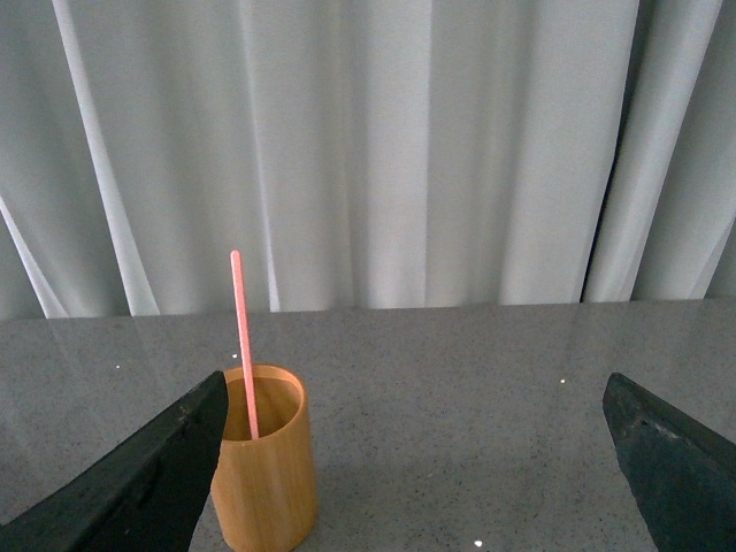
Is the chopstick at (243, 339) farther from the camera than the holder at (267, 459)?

Yes.

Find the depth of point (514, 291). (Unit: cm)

Around 66.9 centimeters.

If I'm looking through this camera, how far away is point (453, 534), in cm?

Around 37.0 centimeters.

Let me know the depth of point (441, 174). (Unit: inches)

Around 22.0 inches.

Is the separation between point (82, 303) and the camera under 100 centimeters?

Yes.

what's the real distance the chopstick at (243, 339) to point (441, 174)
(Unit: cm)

Around 33.1 centimeters.

